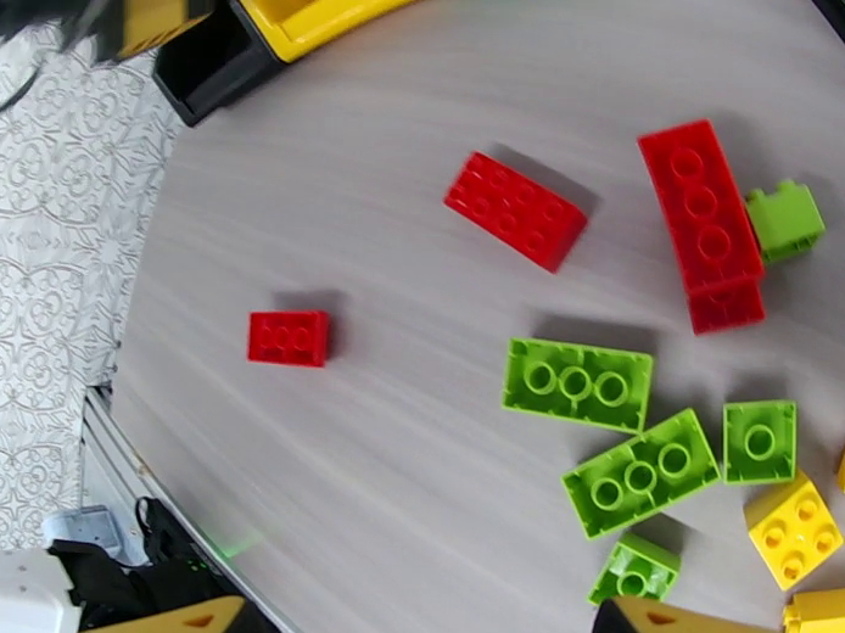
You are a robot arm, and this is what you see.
Question: Hey, can you tell me whether the gripper is to the left of the yellow lego @ <794, 533>?
Answer: yes

Question: In the wrist camera image, does the green brick @ <661, 466> need to be moved right or left to be at the yellow brick @ <830, 622>?
Answer: right

Question: Assess: does a 3 cm forward motion of the gripper take the fingertips past the yellow brick @ <830, 622>?
Answer: yes

Question: Which way in the image, up or down, should the robot move the yellow brick @ <830, 622> to put it at the green brick @ <661, 466>?
Answer: up

